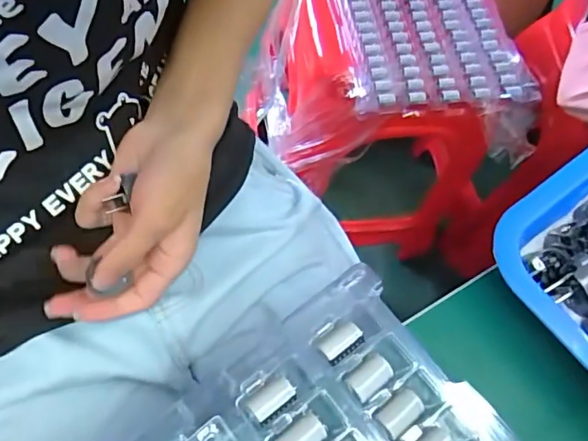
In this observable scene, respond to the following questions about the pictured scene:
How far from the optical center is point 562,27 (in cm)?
89.0

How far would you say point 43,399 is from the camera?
0.364 m

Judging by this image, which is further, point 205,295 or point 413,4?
point 413,4

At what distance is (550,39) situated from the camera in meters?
0.905

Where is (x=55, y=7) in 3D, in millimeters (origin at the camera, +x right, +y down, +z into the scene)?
(-111, -99, 243)

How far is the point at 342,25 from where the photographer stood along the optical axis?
74.9cm

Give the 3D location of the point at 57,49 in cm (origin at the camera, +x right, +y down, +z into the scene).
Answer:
(-12.1, -8.8, 26.7)

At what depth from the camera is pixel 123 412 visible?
38.0 centimetres

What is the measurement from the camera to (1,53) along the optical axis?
0.801 feet

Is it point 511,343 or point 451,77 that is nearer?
point 511,343

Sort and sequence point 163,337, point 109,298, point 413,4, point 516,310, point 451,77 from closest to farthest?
1. point 516,310
2. point 109,298
3. point 163,337
4. point 451,77
5. point 413,4

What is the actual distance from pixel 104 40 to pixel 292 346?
0.195 metres

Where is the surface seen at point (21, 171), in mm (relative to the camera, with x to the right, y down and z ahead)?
(-171, -31, 326)

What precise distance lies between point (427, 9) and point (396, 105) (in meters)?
0.195

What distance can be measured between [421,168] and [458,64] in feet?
1.463

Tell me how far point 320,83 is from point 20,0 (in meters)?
0.564

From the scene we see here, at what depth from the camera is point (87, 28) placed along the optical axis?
271 millimetres

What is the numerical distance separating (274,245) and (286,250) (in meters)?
0.012

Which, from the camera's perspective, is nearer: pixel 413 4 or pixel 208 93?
pixel 208 93

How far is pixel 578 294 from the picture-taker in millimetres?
311

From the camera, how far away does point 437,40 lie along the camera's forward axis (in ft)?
2.507

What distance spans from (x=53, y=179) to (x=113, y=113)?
0.060 metres

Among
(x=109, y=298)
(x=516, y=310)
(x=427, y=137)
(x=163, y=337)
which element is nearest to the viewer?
(x=516, y=310)
